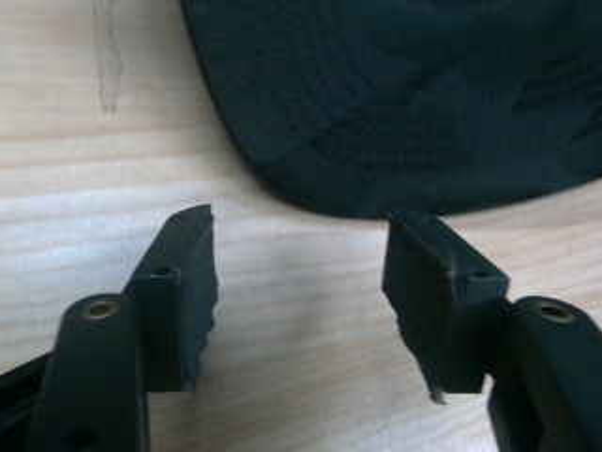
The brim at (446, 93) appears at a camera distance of 13.8 centimeters.
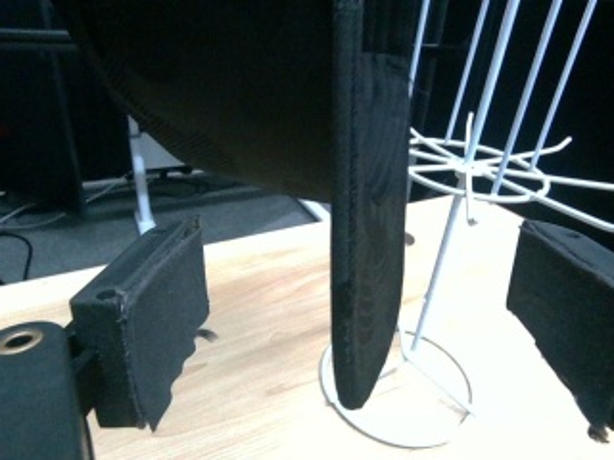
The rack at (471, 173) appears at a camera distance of 26.1 centimeters.
